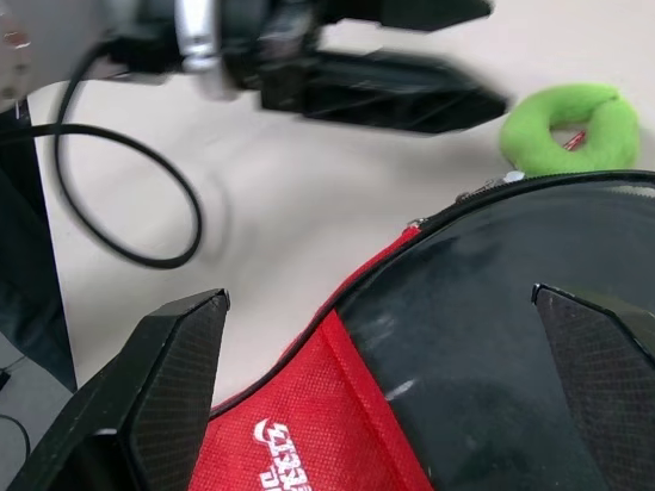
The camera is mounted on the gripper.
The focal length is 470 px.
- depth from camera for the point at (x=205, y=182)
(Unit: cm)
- Approx. 28.3 cm.
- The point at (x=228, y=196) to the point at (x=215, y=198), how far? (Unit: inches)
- Approx. 0.3 in.
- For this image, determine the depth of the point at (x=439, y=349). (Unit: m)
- Approx. 0.182 m.
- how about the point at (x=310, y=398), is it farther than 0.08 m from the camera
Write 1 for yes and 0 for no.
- 1
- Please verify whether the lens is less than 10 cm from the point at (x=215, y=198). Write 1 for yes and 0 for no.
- 0
